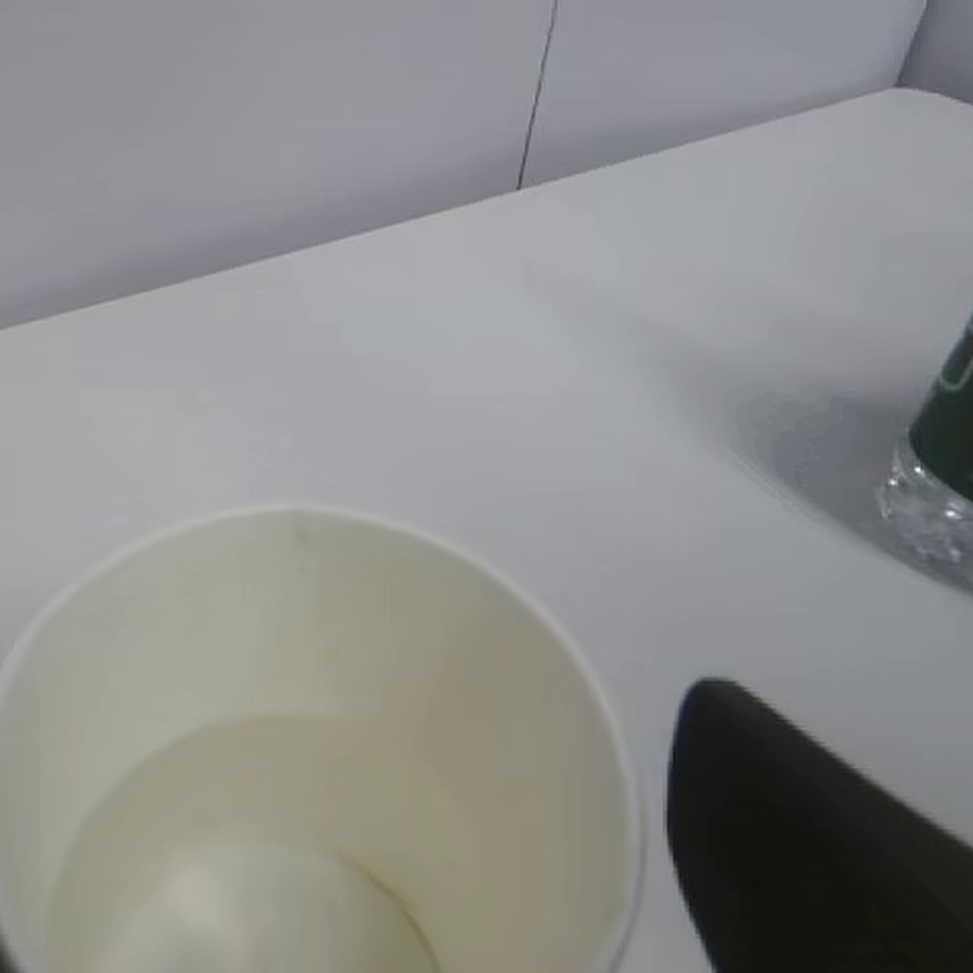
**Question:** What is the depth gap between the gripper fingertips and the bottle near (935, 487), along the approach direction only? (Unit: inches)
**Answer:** 5.9

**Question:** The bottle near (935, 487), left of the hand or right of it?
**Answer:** right

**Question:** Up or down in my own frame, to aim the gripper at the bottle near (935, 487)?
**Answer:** down

